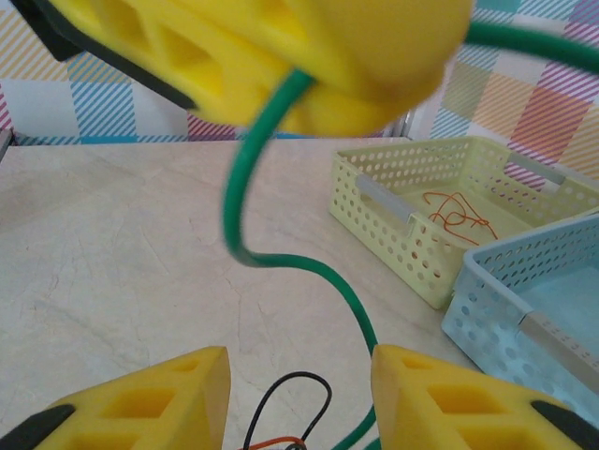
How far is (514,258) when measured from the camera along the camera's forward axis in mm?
333

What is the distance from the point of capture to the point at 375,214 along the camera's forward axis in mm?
394

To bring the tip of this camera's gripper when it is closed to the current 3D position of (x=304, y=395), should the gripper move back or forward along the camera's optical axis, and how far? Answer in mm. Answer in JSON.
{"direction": "forward", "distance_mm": 171}

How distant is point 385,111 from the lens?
1.55 inches

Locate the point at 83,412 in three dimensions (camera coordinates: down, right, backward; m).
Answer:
(0.031, -0.036, -0.061)

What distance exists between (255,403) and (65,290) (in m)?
0.192

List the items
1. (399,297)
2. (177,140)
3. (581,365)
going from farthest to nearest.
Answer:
(177,140) > (399,297) > (581,365)

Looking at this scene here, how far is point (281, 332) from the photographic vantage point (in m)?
0.308

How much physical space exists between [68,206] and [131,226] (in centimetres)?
8.2

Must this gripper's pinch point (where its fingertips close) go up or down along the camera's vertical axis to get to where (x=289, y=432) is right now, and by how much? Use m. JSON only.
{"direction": "down", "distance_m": 0.100}

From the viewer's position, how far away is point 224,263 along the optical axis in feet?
1.211

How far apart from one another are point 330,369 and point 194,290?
14.0 centimetres

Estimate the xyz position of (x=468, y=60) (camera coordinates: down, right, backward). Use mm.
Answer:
(-302, 316, -665)

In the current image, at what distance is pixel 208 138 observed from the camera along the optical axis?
2.245 feet

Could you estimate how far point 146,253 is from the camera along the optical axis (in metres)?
0.365

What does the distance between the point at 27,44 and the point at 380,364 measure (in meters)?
0.642

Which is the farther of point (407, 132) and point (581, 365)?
point (407, 132)

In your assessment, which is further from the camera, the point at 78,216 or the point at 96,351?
the point at 78,216

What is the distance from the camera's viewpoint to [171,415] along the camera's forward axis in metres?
0.060

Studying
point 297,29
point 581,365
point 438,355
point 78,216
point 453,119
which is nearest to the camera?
point 297,29

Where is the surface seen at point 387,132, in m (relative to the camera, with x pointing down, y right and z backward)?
(-0.213, 0.211, -0.836)

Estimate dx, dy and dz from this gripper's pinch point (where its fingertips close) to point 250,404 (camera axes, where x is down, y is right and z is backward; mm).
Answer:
(88, -32, -159)

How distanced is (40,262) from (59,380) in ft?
0.441

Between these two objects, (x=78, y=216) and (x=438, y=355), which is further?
(x=78, y=216)

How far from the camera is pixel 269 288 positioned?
0.349 m

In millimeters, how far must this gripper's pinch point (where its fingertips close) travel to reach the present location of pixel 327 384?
198

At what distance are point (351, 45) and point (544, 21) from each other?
0.688m
